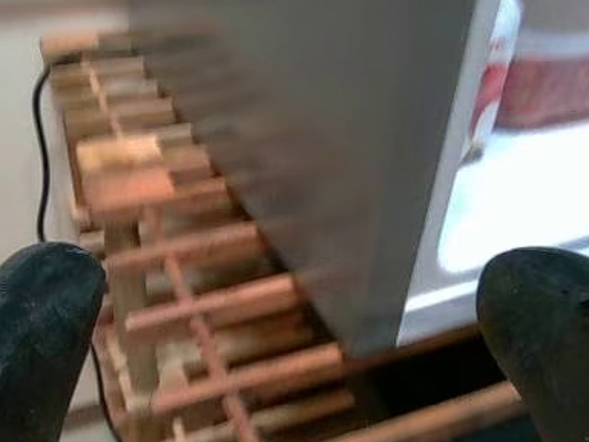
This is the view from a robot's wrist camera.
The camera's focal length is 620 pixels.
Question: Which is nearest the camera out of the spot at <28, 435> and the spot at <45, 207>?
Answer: The spot at <28, 435>.

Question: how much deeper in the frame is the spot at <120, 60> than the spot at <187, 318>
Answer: 24.9 cm.

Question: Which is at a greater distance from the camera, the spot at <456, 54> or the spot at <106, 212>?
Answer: The spot at <106, 212>.

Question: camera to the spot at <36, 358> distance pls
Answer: 7.1 cm.

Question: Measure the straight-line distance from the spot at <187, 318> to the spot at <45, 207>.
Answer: 37.3 cm.

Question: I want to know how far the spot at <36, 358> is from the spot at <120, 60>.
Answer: 51.1 cm.

